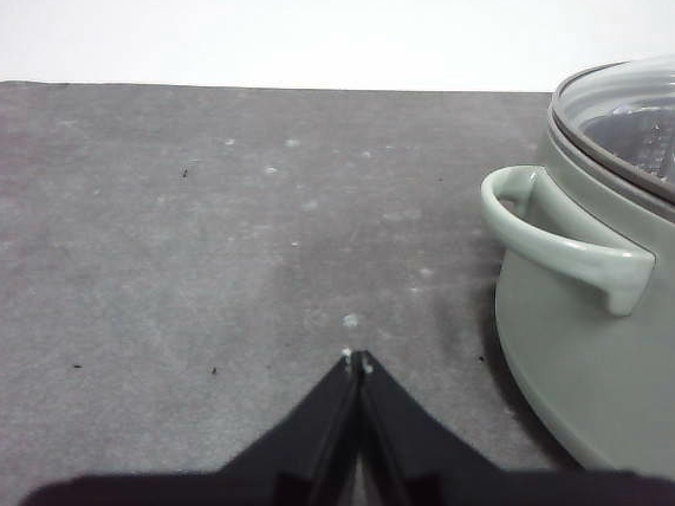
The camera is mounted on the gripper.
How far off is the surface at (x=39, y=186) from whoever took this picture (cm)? 48
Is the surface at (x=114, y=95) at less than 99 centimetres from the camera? Yes.
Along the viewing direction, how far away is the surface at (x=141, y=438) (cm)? 26
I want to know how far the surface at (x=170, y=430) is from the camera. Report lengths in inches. 10
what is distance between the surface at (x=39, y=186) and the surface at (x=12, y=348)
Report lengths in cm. 22
